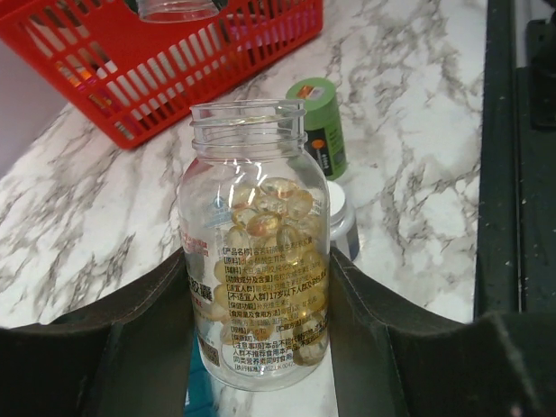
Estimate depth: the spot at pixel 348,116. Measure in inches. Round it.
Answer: ~18in
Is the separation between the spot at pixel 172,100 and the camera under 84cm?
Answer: Yes
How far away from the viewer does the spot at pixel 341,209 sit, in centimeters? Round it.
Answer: ~28cm
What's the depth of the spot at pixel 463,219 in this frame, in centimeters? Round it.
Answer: ~34cm
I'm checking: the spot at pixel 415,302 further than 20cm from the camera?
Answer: Yes
